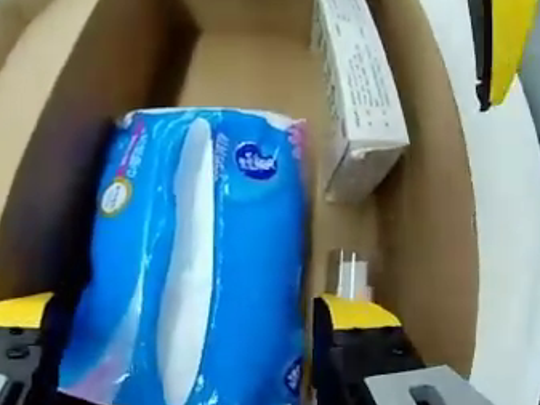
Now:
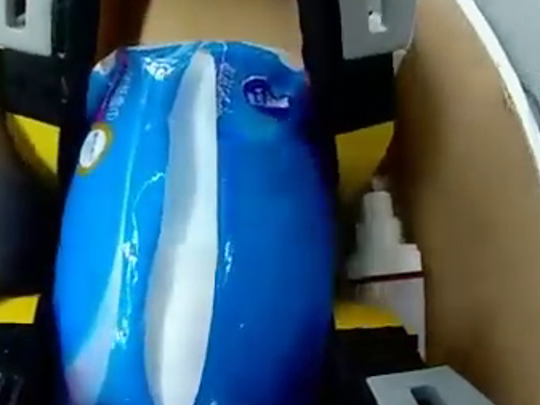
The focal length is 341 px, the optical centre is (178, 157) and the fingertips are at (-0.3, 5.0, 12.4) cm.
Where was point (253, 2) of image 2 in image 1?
[284, 51]
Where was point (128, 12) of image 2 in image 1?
[174, 58]
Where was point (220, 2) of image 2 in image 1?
[259, 52]
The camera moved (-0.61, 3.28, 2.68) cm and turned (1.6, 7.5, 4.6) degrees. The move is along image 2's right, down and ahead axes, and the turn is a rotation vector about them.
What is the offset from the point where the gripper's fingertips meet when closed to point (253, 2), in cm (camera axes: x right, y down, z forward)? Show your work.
In image 1: (284, 51)
Lens distortion: too large to triangulate
Depth by eye ≈ 20.0 cm
Right of the camera ≈ 4.9 cm
Down from the camera ≈ -10.0 cm
Offset = (right, down, depth) - fingertips = (4.9, -10.0, 20.0) - (-0.3, 5.0, 12.4) = (5.2, -15.0, 7.6) cm
Would closing now pinch that exact spot? no
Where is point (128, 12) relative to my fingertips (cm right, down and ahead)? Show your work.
In image 1: (174, 58)
Lens distortion: too large to triangulate
Depth by eye ≈ 19.6 cm
Right of the camera ≈ -3.0 cm
Down from the camera ≈ -9.0 cm
Offset = (right, down, depth) - fingertips = (-3.0, -9.0, 19.6) - (-0.3, 5.0, 12.4) = (-2.7, -14.0, 7.2) cm
Would closing now pinch that exact spot? no
